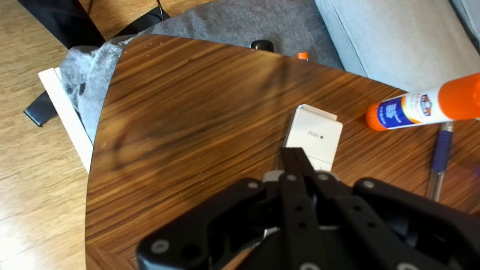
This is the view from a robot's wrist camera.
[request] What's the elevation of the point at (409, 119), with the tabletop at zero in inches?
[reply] It's 2.0 inches up.
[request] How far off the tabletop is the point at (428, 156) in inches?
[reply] Its height is 0.0 inches.
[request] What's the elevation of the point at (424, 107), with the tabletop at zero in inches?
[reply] It's 2.6 inches up.
